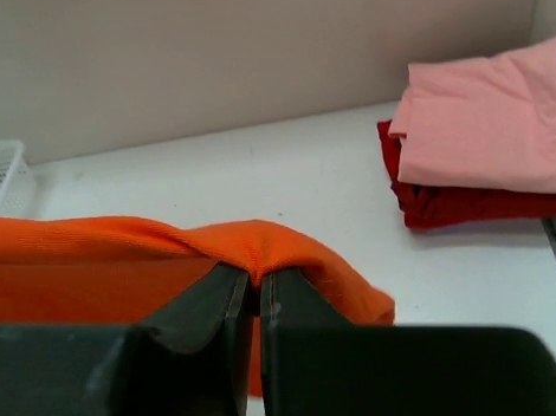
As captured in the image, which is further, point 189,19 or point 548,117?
point 189,19

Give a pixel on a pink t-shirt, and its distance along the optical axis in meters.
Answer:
(493,118), 0.629 meters

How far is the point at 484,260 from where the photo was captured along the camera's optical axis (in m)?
0.65

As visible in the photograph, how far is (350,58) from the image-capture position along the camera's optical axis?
0.78 metres

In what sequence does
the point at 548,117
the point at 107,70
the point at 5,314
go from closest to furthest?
the point at 5,314 < the point at 548,117 < the point at 107,70

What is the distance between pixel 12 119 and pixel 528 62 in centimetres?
88.6

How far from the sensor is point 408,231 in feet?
2.29

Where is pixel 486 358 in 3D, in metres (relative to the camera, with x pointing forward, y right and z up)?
(0.033, 0.015, -0.011)

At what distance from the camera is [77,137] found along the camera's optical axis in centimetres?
91.8

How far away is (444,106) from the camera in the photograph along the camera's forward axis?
2.199 ft

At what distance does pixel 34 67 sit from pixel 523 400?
2.913ft

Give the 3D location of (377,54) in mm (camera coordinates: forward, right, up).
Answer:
(770, 168, 257)

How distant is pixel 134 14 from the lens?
2.270 ft

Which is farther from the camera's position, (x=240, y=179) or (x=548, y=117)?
(x=240, y=179)

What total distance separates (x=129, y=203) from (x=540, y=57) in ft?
2.36

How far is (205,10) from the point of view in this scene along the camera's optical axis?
2.265 feet

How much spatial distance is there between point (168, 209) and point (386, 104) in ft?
1.45

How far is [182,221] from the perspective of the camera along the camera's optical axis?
0.82m

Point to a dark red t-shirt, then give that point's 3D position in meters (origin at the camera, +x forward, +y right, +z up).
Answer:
[470,202], at (0.607, 0.253, 0.007)
